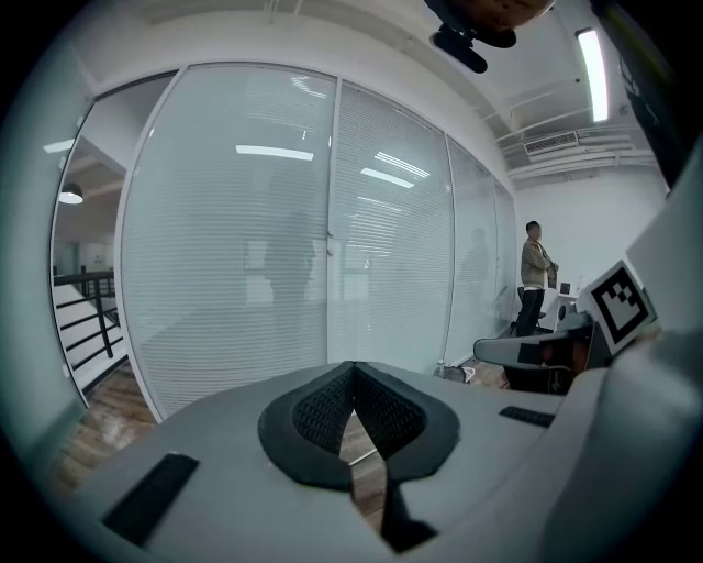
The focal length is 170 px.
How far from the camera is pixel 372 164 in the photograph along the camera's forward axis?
0.87 metres

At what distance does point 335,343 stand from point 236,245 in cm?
68.9

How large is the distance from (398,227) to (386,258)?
22.3cm

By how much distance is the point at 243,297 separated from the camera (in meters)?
0.66

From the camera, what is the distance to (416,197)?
40.67 inches

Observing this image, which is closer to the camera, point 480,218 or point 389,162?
point 389,162

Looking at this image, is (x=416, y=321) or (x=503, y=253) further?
(x=503, y=253)

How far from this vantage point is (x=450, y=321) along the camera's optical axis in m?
1.31

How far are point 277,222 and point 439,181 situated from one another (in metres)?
1.26

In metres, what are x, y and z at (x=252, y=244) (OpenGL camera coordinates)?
(-0.439, 0.160, -0.659)

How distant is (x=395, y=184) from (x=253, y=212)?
33.24 inches

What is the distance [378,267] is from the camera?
3.096 feet

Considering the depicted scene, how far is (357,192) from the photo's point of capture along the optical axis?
848 mm

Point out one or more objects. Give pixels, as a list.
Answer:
- standing person (536, 276)

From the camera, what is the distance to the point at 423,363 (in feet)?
3.98

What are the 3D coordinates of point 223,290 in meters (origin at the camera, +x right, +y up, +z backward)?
(-0.561, -0.044, -0.620)

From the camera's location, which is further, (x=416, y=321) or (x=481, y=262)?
(x=481, y=262)

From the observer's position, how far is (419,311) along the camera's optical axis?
112.1 cm
